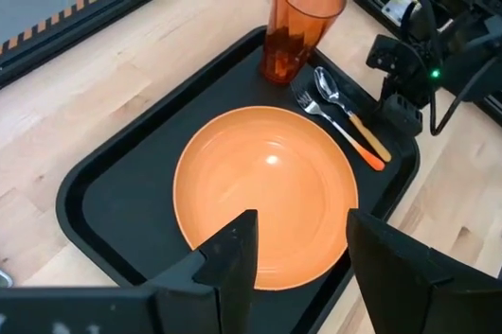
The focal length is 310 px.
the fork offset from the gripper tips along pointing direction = 40.8 cm
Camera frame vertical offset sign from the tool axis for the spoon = up
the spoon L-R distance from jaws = 6.7 cm to the right
